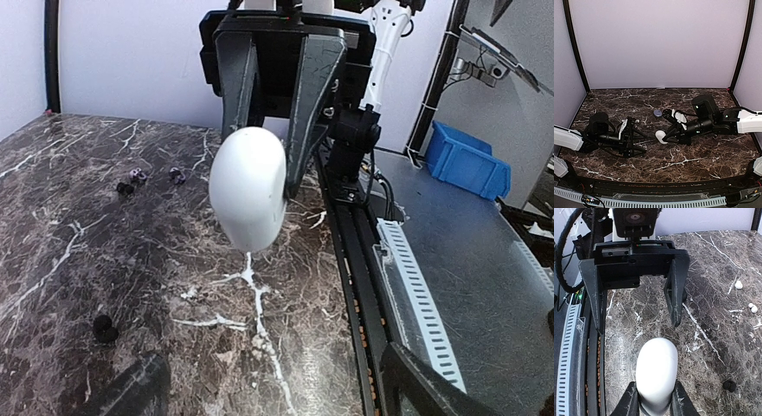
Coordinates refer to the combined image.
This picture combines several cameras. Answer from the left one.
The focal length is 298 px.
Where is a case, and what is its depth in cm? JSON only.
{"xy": [250, 186], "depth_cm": 9.9}
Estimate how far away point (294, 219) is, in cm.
42.6
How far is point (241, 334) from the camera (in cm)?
26.5
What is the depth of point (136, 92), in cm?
67.2
